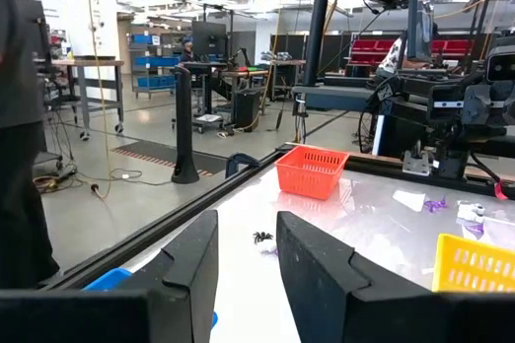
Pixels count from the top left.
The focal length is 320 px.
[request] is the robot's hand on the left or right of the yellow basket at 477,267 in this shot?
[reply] left
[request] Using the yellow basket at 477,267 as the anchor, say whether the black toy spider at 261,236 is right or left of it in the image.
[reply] left
